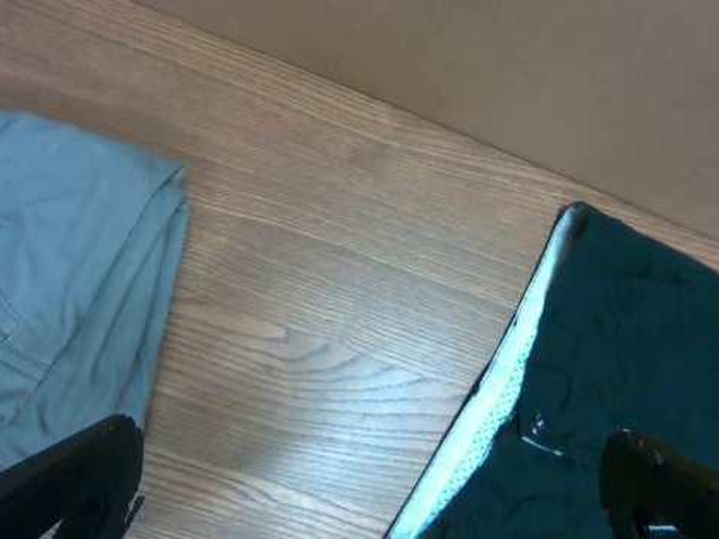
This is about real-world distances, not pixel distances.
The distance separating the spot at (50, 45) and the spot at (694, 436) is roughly seventy-two centimetres.
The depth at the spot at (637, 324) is forty-eight centimetres.
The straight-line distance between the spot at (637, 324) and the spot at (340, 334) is thirty centimetres.
